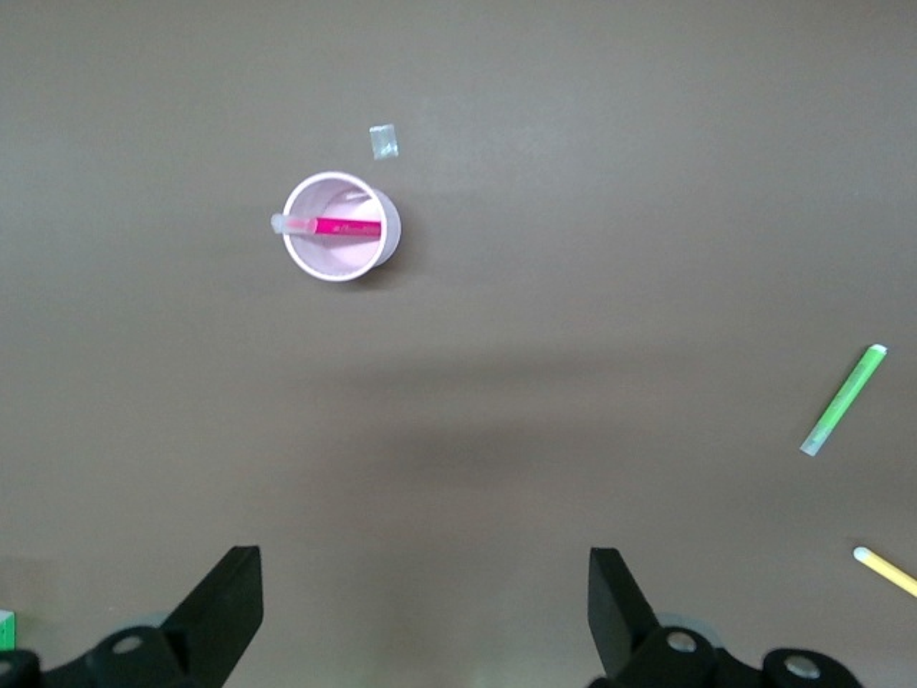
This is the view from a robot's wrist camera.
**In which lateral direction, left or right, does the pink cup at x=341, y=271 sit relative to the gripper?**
From what I can see, left.

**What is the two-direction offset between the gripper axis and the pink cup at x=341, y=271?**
Go 10.3 cm to the left and 10.4 cm up.

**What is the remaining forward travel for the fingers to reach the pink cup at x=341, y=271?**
Still 36.4 cm.

